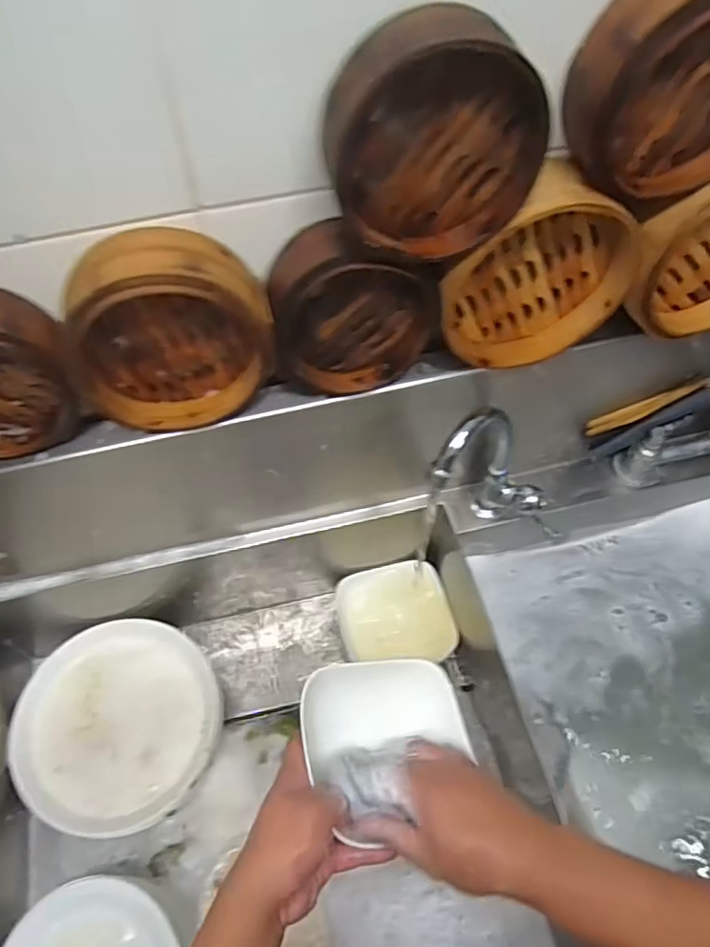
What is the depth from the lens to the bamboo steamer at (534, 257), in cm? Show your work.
Edge pixels: (612, 200), (467, 364)
Actual span parallel to the image plane ≈ 18.9 cm
Apparent span = √((612 - 467)² + (364 - 200)²) = 219 px
Focal length ≈ 610 px
Distance = focal length · actual span / apparent span = 610 · 18.9 / 219 = 52.6 cm
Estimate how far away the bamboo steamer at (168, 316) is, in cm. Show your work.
Edge pixels: (64, 325), (272, 325)
Actual span parallel to the image plane ≈ 17.4 cm
Apparent span = 272 - 64 = 208 px
Distance = focal length · actual span / apparent span = 610 · 17.4 / 208 = 51.0 cm
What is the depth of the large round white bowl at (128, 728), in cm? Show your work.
Edge pixels: (115, 619), (114, 838)
Actual span parallel to the image plane ≈ 27.6 cm
Apparent span = √((115 - 114)² + (838 - 619)²) = 219 px
Distance = focal length · actual span / apparent span = 610 · 27.6 / 219 = 76.9 cm
